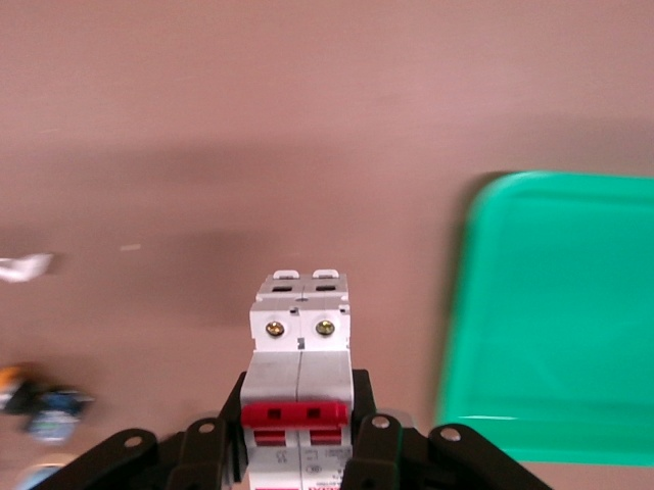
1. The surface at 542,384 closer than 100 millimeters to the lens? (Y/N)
N
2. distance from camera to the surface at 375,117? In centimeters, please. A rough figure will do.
29 centimeters
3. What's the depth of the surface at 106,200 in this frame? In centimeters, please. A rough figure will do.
31 centimeters
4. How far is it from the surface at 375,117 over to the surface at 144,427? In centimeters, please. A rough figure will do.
35 centimeters
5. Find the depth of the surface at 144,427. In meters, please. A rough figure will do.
0.37 meters
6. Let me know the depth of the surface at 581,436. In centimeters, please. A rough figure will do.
37 centimeters
